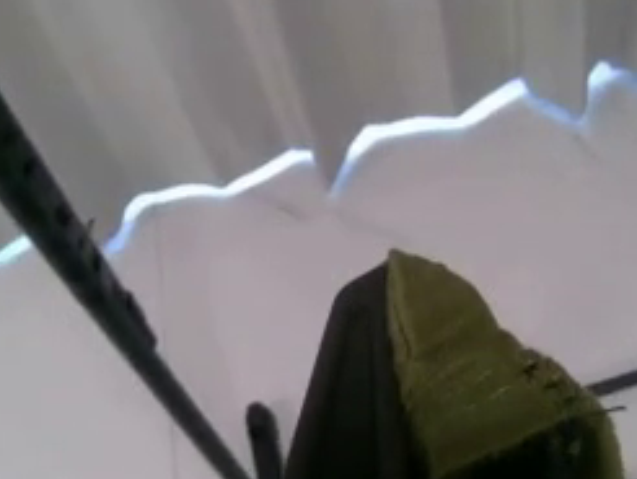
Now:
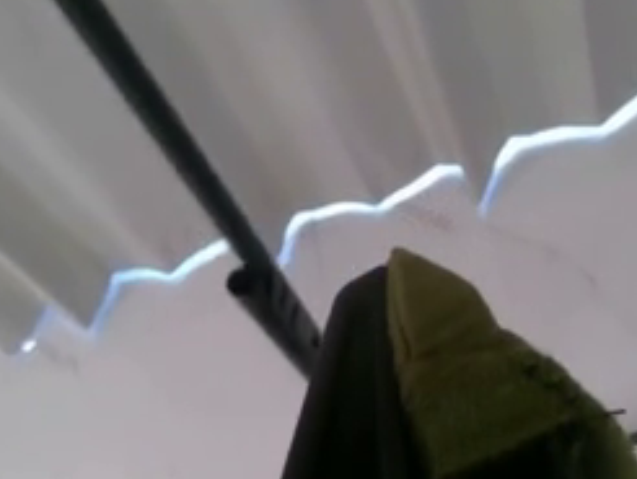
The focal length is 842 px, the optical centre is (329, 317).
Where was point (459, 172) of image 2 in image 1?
[310, 158]
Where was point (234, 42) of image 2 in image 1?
out of view
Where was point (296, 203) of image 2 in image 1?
[137, 184]
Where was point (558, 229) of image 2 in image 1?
[410, 218]
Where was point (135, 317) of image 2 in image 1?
out of view
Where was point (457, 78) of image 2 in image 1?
[306, 48]
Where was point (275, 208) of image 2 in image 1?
[113, 188]
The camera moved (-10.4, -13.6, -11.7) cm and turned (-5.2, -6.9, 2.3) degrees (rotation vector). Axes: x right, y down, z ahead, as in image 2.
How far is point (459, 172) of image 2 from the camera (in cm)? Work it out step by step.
In image 1: (310, 158)
Lens distortion: small
Corrected for the turn = (310, 158) rotated by (5.2, 6.9, -2.3) degrees = (404, 75)
Shift in y = 75 − 172 = -97 px
Pixels from centre = 75 − 317 = -242 px
Depth = (focal length × move down − pixels from centre × move ahead) / shift = (842 × (-13.6) − (-242) × (-11.7)) / (-97) = (-11451.2 − 2831.4) / (-97) = -14282.6 / (-97) = 147.2 cm
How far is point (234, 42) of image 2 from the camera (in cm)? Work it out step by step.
In image 1: out of view, so can't triangulate
Estimated depth ≈ 124.0 cm
